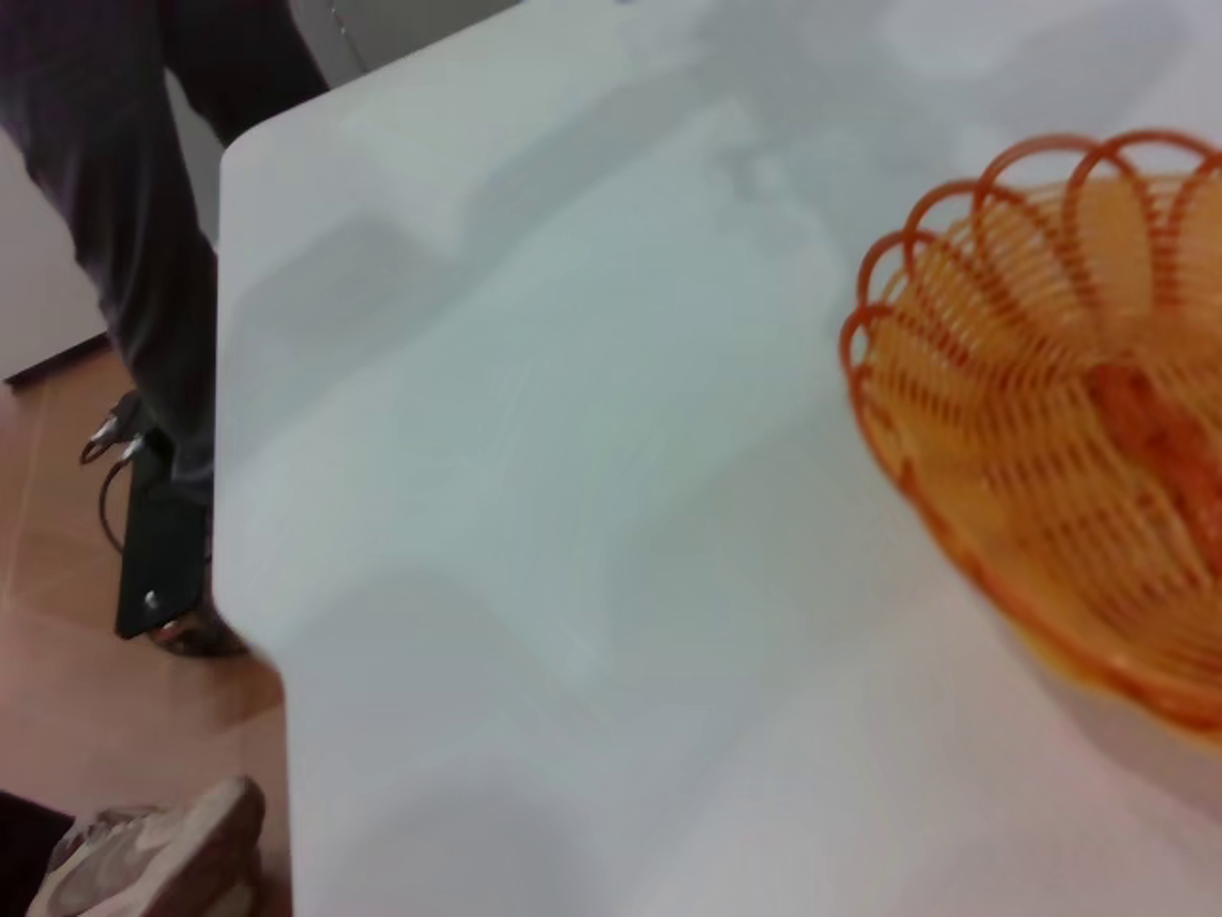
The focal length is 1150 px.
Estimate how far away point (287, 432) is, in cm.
44.9
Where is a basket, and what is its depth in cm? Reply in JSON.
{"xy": [1033, 362], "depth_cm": 31.3}
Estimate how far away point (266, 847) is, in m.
1.172
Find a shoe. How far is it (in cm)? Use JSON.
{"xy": [134, 860], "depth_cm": 106.6}
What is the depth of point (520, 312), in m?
0.460
